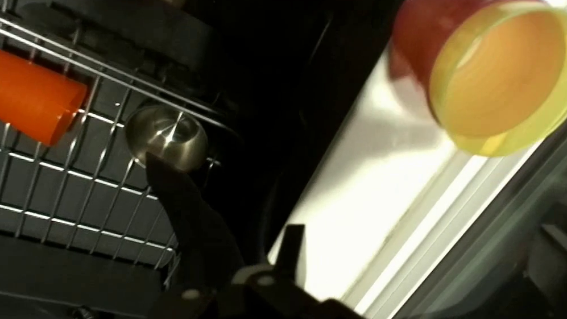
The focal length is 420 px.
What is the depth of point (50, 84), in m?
0.412
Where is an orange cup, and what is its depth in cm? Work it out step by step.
Pixel: (25, 97)
Edges: (5, 122), (38, 64)
Span in pixels = sqrt((38 - 5)^2 + (122 - 64)^2) = 67 px
Physical span ≈ 6.6 cm
Distance from the camera = focal length * physical span / span in pixels = 420 * 6.6 / 67 = 41.4 cm
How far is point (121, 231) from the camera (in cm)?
60.1
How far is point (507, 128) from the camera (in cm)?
21.0
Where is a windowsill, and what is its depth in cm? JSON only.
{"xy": [364, 219], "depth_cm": 37.7}
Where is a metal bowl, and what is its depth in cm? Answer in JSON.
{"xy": [168, 135], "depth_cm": 49.0}
